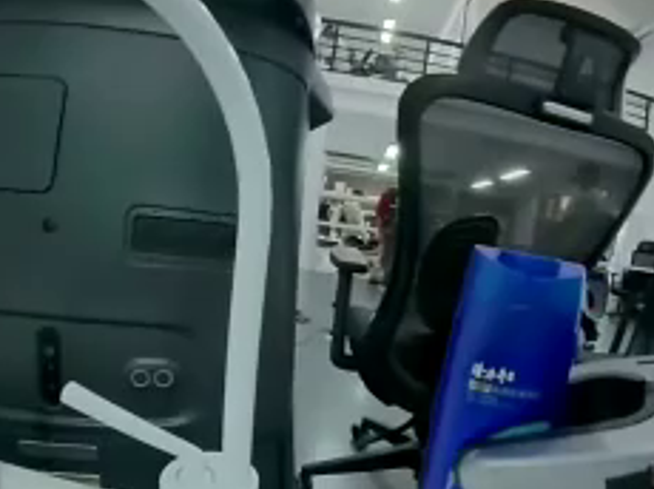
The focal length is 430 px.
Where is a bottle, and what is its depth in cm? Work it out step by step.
Pixel: (501, 365)
Edges: (443, 368), (565, 393)
Span in pixels = √((565 − 443)² + (393 − 368)²) = 125 px
Actual span ≈ 5.3 cm
Depth = focal length × actual span ÷ span in pixels = 430 × 5.3 ÷ 125 = 18.2 cm
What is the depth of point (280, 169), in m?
0.504
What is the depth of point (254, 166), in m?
0.186
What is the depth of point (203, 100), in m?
0.422
